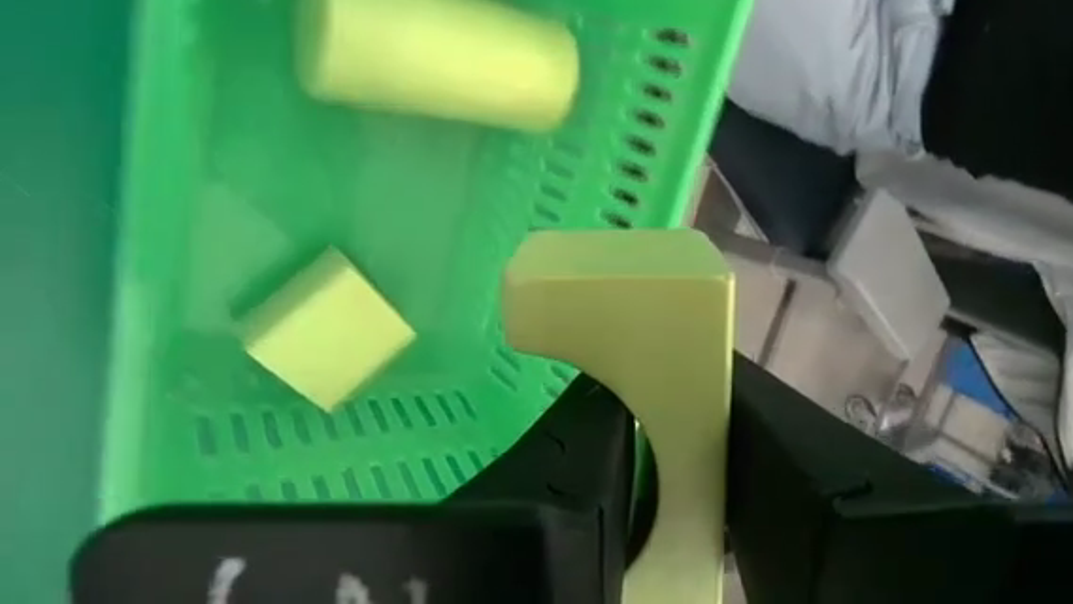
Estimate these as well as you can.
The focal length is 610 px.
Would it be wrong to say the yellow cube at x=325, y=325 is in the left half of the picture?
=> No
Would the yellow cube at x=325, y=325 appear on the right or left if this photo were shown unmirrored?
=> Left
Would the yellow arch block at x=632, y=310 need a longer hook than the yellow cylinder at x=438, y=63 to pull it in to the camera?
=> No
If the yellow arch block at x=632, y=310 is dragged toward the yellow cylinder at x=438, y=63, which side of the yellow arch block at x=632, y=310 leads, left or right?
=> Left
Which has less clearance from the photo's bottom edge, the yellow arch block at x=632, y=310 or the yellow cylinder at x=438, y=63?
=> The yellow arch block
